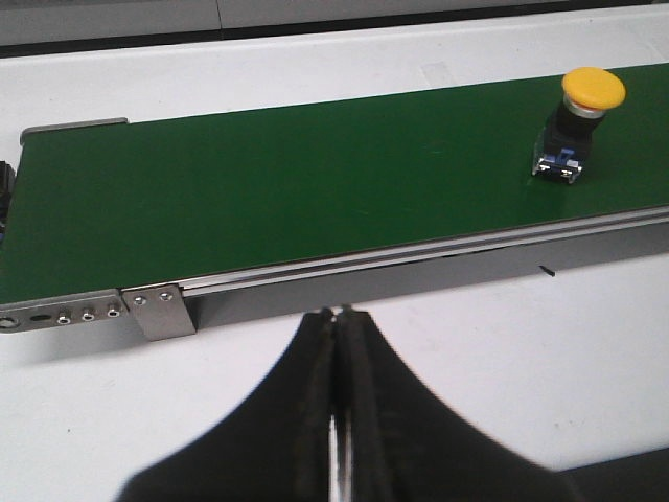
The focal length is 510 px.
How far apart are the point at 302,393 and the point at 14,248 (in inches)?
12.55

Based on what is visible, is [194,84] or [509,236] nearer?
[509,236]

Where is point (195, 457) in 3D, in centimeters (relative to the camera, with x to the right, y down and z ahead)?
(-1.7, 2.8, 6.3)

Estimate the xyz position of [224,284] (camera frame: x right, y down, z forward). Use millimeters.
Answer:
(-72, 37, 332)

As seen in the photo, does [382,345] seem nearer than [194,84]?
Yes

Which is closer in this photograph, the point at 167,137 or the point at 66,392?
the point at 66,392

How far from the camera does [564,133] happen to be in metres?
0.36

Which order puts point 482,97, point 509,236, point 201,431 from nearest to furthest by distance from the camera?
point 201,431 → point 509,236 → point 482,97

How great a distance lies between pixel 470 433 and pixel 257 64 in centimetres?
54.1

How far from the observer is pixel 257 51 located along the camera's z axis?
1.875ft

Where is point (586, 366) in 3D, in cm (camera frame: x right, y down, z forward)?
(17.8, 9.8, 36.6)

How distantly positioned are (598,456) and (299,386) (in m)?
0.33

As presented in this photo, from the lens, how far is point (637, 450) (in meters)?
0.33

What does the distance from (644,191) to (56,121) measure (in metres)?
0.51

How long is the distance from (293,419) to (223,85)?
0.51 meters

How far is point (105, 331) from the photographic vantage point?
0.37 m

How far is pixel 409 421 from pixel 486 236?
0.956 feet

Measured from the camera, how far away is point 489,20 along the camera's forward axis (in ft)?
2.03

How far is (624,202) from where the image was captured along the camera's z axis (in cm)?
36.4

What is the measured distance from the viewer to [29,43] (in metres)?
0.55

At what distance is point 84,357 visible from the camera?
359mm

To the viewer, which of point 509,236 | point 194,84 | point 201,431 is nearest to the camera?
point 201,431

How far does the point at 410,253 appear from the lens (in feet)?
1.13
